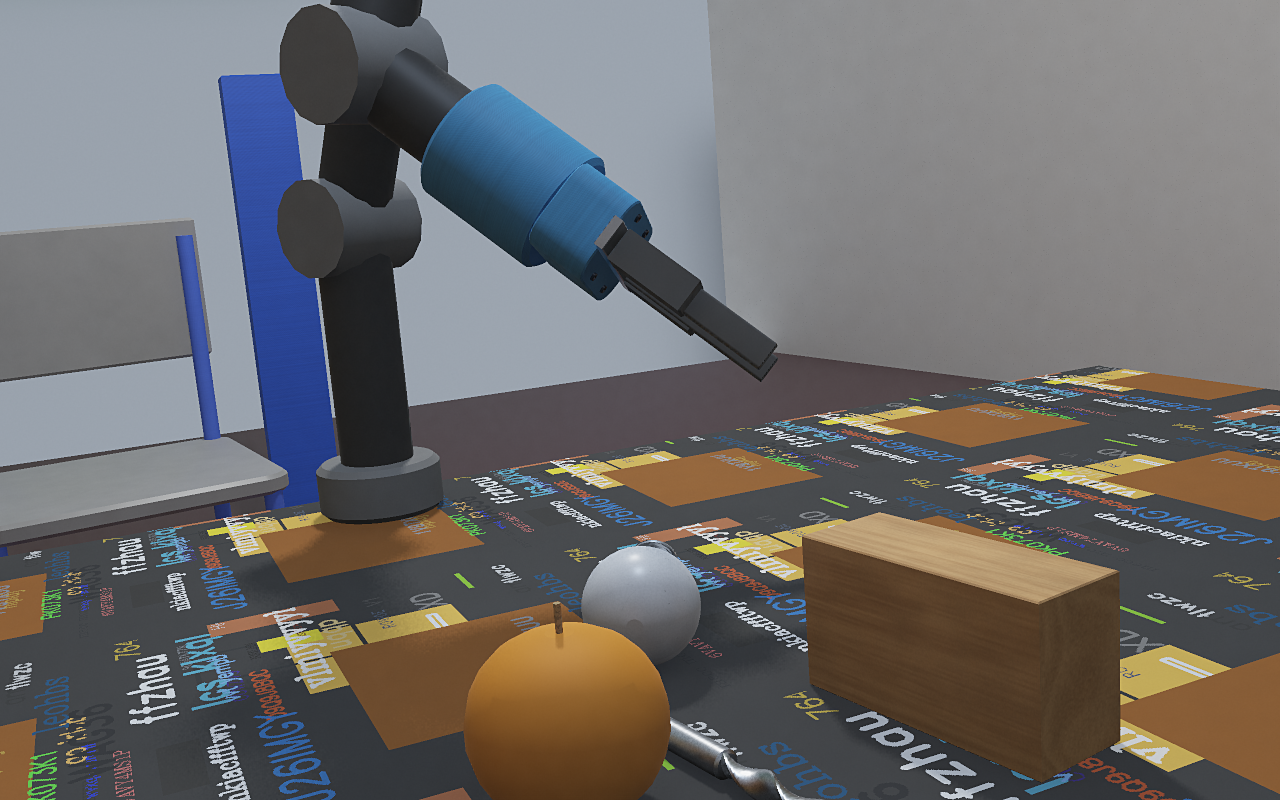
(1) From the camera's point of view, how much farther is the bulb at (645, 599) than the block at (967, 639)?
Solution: approximately 8.1 cm
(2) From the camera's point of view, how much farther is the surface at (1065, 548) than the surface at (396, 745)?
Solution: approximately 17.0 cm
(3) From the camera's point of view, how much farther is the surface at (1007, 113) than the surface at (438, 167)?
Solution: approximately 375.3 cm
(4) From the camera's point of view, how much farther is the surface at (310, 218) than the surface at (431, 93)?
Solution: approximately 11.5 cm
